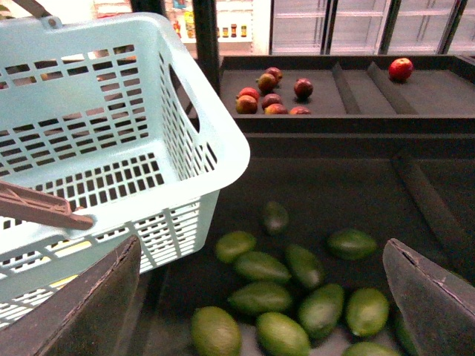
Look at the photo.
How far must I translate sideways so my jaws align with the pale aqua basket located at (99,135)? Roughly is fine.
left 21 centimetres
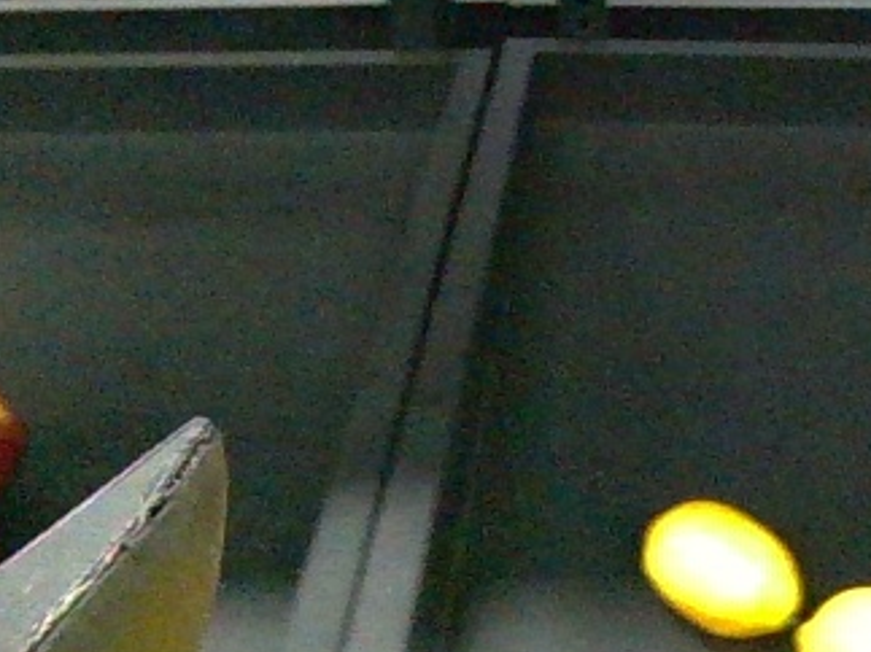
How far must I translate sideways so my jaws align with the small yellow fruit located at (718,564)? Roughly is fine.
right 6 centimetres
